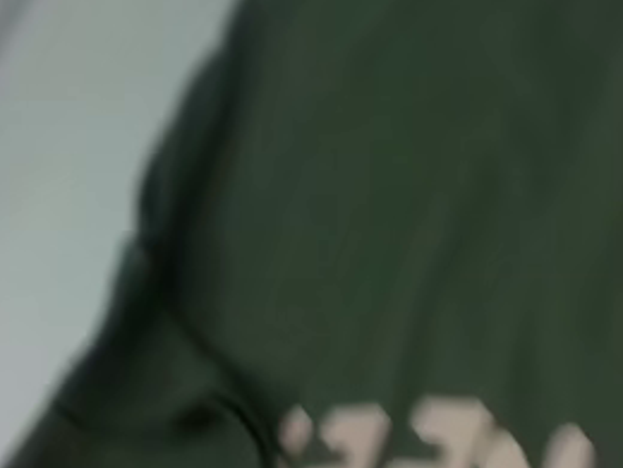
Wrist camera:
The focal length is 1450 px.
Taking 40 centimeters as the threshold, is point column 283, row 61 beyond it from the camera?
yes
Camera-to-point column 310, row 358 range? Answer in cm.
about 48.0 centimeters
dist point column 346, row 387 to point column 132, row 342? Answer in cm.
about 12.6 centimeters
depth of point column 324, row 25 relative to point column 346, row 387, how much more
Answer in cm.
about 15.8 centimeters
Compute the depth of point column 370, row 183 in camera coordinates. Answer in cm.
about 51.3 centimeters
